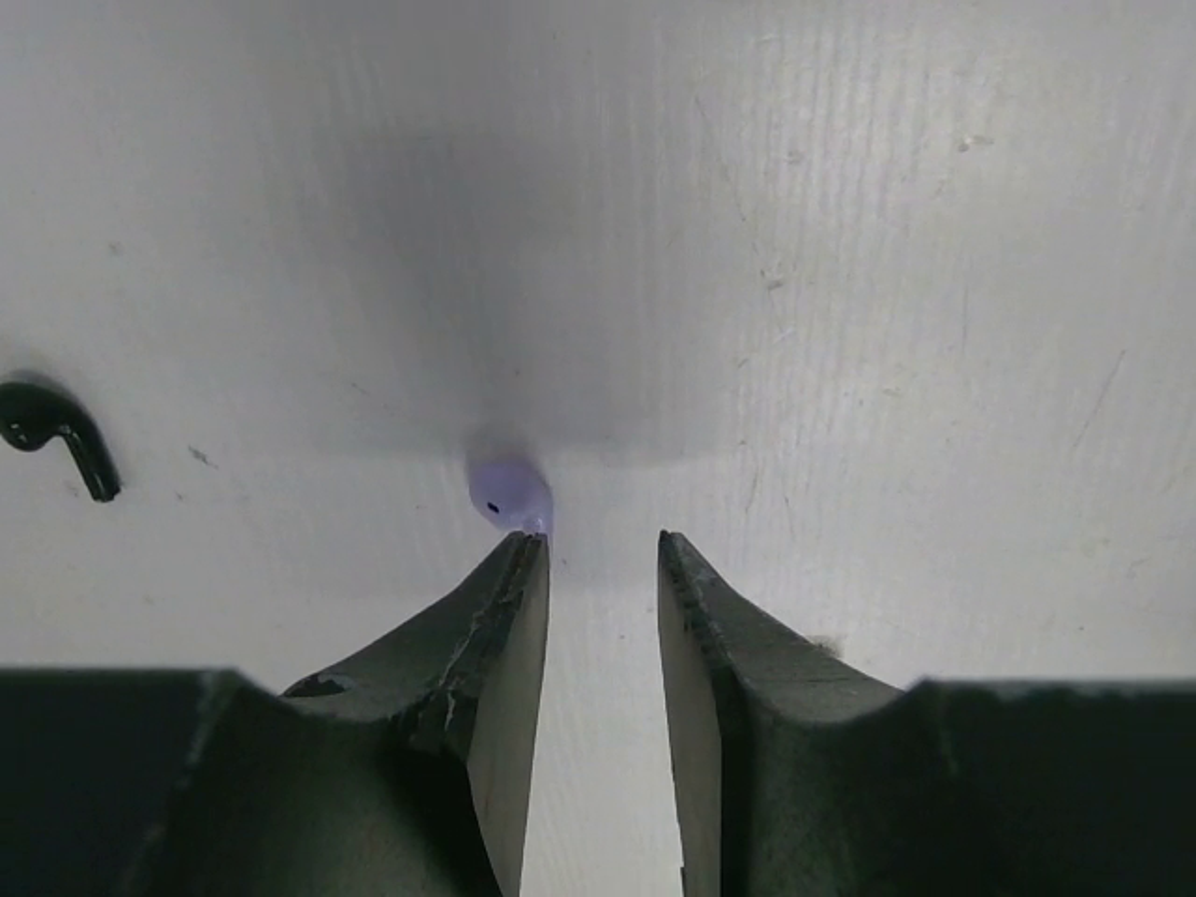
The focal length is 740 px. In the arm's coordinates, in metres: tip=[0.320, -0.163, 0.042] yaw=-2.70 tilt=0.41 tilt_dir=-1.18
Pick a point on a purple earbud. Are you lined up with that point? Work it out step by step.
Purple earbud: at (509, 490)
Going straight down, the gripper lands at: (598, 486)
Error right in the picture ≈ -0.021 m
Error up in the picture ≈ -0.001 m
Picture right, in the arm's axes = (cos(yaw), sin(yaw)) = (cos(-2.70), sin(-2.70)) = (-0.904, -0.427)
Picture up, in the arm's axes = (-sin(yaw), cos(yaw)) = (0.427, -0.904)
Move = error right * picture right + error up * picture up = -0.021 * (-0.904, -0.427) + (-0.001) * (0.427, -0.904) = (0.019, 0.010) m
Goal = tip + move = (0.320, -0.163) + (0.019, 0.010) = (0.339, -0.153) m
Length of the move = sqrt(0.019^2 + 0.010^2) = 0.021 m
Lined up (within 0.02 m)? 0.021 >= 0.02, so no
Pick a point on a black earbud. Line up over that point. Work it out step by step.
Black earbud: at (34, 412)
Going straight down, the gripper lands at: (598, 486)
Error right in the picture ≈ -0.123 m
Error up in the picture ≈ 0.021 m
Picture right, in the arm's axes = (cos(yaw), sin(yaw)) = (cos(-2.70), sin(-2.70)) = (-0.904, -0.427)
Picture up, in the arm's axes = (-sin(yaw), cos(yaw)) = (0.427, -0.904)
Move = error right * picture right + error up * picture up = -0.123 * (-0.904, -0.427) + 0.021 * (0.427, -0.904) = (0.120, 0.034) m
Goal = tip + move = (0.320, -0.163) + (0.120, 0.034) = (0.440, -0.129) m
Length of the move = sqrt(0.120^2 + 0.034^2) = 0.125 m
Lined up before the move (within 0.02 m)? 0.125 >= 0.02, so no
